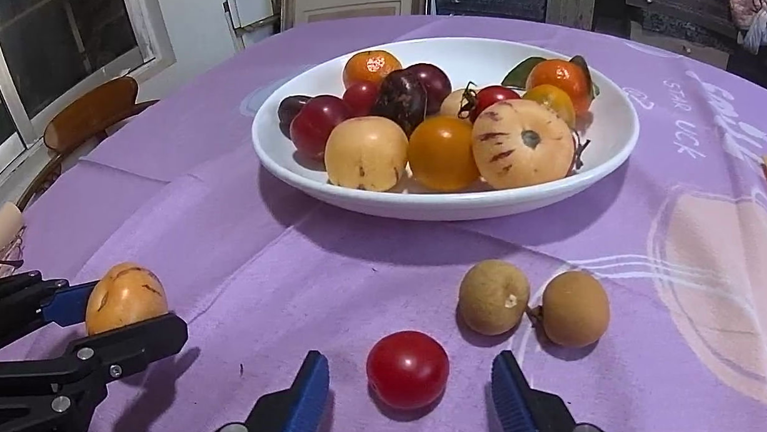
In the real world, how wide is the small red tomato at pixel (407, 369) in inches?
1.1
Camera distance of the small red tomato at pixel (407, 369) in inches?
4.7
